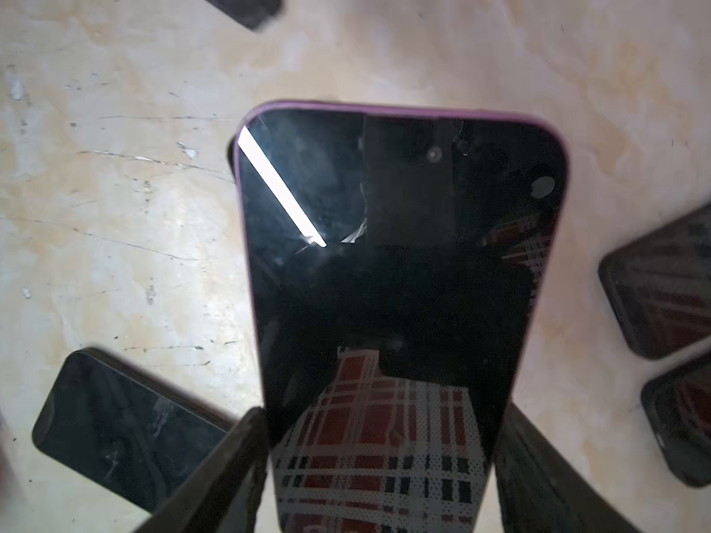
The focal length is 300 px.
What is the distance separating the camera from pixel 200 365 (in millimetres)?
215

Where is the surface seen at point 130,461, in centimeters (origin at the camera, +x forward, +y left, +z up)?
(21.4, 14.8, -12.1)

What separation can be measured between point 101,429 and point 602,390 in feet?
1.12

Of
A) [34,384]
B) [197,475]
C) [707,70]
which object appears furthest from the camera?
[34,384]

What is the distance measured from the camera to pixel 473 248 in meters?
0.07

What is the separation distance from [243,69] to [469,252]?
20.4 centimetres

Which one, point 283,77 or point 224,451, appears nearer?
point 224,451

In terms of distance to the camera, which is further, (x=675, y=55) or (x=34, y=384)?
(x=34, y=384)

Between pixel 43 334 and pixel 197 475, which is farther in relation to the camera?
pixel 43 334

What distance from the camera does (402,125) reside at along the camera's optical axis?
0.06 metres

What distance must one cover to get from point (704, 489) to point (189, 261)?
0.39 meters

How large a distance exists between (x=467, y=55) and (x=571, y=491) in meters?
0.22

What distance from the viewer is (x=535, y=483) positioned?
0.216 feet

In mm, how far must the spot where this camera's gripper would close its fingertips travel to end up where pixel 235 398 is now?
153

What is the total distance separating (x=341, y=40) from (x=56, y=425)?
304 mm

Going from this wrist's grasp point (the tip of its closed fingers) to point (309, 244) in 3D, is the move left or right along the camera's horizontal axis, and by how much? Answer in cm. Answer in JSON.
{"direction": "left", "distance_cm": 1.7}

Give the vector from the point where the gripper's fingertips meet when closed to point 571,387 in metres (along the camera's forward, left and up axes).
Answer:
(0.102, -0.143, -0.030)

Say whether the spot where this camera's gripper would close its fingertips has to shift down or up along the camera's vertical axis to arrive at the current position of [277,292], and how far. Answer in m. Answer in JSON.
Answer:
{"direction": "up", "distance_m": 0.043}

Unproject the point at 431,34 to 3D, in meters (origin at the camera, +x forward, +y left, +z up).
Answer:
(0.189, -0.050, 0.143)

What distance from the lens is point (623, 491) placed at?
0.20 meters

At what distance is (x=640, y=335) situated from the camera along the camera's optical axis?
0.601 feet

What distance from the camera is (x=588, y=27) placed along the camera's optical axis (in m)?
0.18

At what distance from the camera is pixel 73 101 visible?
210 millimetres

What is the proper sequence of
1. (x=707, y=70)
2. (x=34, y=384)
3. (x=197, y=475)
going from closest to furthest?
(x=197, y=475) < (x=707, y=70) < (x=34, y=384)

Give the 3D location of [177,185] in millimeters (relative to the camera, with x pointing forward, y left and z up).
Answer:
(208, 118, 51)

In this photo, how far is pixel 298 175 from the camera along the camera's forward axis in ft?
0.21
